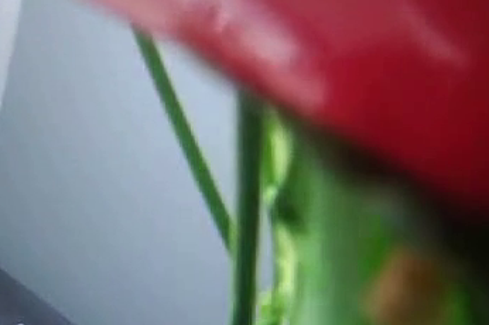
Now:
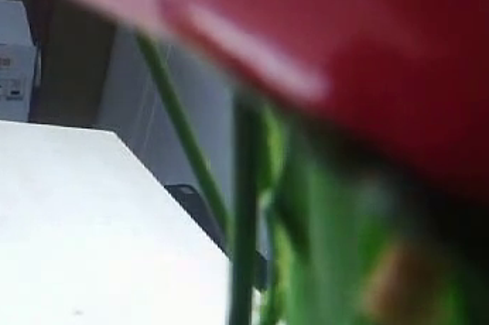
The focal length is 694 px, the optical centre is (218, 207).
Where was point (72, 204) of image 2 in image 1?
out of view
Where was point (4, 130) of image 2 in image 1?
out of view
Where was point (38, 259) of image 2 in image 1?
out of view
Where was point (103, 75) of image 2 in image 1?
out of view
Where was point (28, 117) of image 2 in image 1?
out of view
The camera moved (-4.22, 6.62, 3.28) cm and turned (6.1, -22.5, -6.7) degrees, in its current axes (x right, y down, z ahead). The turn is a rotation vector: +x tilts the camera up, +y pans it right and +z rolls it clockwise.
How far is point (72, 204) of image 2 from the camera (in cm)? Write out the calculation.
Match in image 1: out of view, so can't triangulate
Depth by eye ≈ 80.2 cm
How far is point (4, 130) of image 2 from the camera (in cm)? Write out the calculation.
Match in image 1: out of view, so can't triangulate
Depth by eye ≈ 94.6 cm
